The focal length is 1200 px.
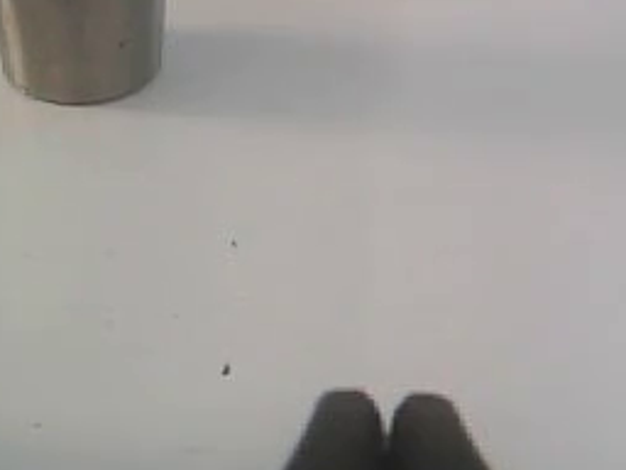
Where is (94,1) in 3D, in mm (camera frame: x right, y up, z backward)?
(-77, 83, -429)

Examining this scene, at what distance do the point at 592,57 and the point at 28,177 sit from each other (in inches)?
9.33

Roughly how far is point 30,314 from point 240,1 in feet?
0.71

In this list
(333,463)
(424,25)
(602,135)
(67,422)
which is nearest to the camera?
(333,463)

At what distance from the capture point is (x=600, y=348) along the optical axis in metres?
0.36

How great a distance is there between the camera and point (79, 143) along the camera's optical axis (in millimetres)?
441

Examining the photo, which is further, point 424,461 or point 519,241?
point 519,241

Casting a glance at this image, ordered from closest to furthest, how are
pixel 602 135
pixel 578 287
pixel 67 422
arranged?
pixel 67 422, pixel 578 287, pixel 602 135

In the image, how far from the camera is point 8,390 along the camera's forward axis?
0.34 meters

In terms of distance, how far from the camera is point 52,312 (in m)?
0.37

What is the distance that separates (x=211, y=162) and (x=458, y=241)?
3.75 inches

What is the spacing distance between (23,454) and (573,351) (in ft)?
0.52

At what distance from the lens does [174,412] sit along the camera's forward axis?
0.34 m

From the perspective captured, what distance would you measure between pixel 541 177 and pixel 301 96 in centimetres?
10.2

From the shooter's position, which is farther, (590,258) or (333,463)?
(590,258)

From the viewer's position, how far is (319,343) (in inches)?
14.11

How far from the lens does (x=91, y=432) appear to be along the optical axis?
32.9 cm

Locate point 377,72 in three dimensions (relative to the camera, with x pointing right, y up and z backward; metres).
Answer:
(0.026, 0.066, -0.488)

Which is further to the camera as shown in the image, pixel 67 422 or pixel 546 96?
pixel 546 96

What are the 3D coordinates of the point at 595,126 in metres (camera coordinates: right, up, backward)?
(0.109, 0.042, -0.458)

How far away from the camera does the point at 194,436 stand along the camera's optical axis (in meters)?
0.33

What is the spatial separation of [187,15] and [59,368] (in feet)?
0.72

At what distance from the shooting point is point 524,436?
32.9 cm
